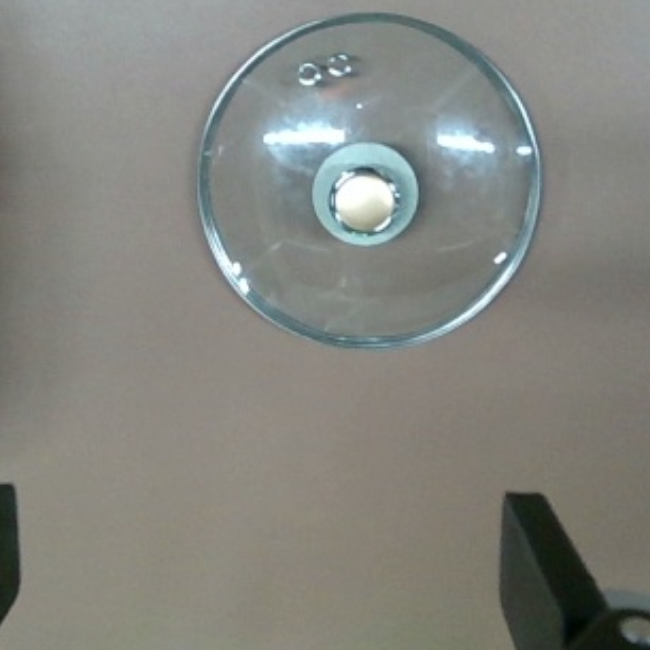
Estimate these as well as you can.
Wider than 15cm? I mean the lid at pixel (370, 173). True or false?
True.
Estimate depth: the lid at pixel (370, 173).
Around 52.6cm.
